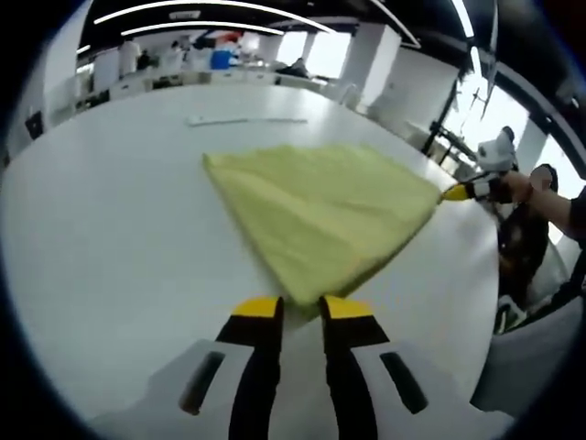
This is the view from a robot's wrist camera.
is the point at (375, 73) closer than 500 cm to the camera
Answer in JSON.
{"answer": true}
How far from the camera would you say the point at (273, 71) is? Give it in centimetres. A rough figure will do. Answer in JSON.
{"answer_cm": 204}
Of the point at (249, 171) and the point at (168, 114), which one is farther from the camera? Answer in JSON.
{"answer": "point at (168, 114)"}
Compare the depth of the point at (446, 309) and the point at (397, 76). Which is farther? Answer in JSON.
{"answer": "point at (397, 76)"}
